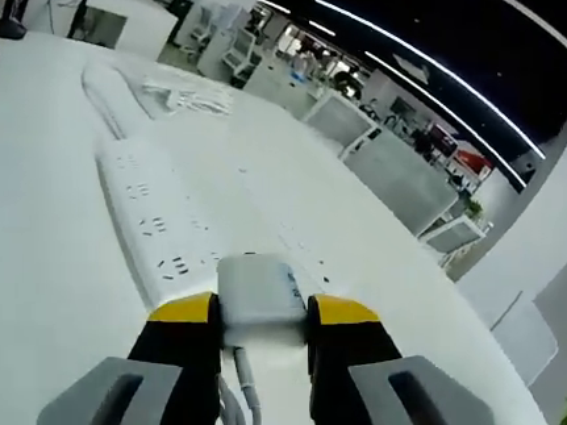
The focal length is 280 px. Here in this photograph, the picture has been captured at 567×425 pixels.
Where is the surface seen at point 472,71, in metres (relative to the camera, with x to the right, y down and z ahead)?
(2.781, -1.881, 2.917)

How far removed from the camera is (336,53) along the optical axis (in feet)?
13.171

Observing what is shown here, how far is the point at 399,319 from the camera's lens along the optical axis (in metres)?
0.429

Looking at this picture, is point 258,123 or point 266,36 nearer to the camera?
point 258,123

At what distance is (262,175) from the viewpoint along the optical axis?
514 mm

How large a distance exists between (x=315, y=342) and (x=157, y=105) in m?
0.504

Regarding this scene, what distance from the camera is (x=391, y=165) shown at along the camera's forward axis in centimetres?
105.1

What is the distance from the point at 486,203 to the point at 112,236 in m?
4.854

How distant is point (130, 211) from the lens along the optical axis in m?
0.230

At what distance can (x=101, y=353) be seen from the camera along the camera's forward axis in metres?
0.148

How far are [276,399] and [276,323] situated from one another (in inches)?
6.55

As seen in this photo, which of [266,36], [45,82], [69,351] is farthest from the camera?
[266,36]

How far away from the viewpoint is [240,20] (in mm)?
3030

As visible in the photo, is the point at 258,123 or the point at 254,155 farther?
the point at 258,123

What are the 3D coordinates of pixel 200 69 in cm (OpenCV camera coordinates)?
(-114.6, -197.7, 336.5)

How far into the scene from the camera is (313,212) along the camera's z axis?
1.745 ft

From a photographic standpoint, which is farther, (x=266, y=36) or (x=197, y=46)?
(x=266, y=36)

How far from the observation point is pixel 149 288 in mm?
208

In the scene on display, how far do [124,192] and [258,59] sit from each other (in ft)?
10.667

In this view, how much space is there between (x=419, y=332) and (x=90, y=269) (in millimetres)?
505

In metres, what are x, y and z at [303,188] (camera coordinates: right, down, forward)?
(0.042, -0.050, 0.587)

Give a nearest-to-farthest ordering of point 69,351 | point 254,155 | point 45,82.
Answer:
point 69,351 → point 45,82 → point 254,155

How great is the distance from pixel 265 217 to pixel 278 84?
2608mm
